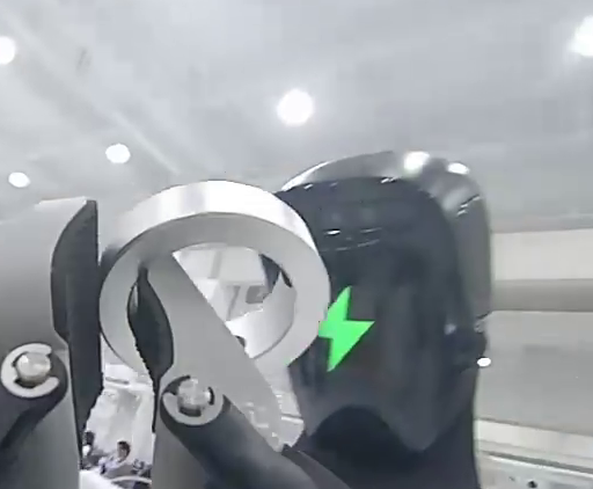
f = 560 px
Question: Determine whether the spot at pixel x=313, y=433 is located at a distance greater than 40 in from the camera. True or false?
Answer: false

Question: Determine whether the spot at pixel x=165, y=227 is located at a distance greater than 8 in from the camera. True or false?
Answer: false

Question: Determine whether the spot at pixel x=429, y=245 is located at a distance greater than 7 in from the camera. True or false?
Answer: true

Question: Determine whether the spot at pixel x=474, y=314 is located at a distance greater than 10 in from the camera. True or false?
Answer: true

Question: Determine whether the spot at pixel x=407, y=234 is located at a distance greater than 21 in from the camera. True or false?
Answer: false

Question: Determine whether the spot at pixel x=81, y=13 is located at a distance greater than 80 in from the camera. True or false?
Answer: true

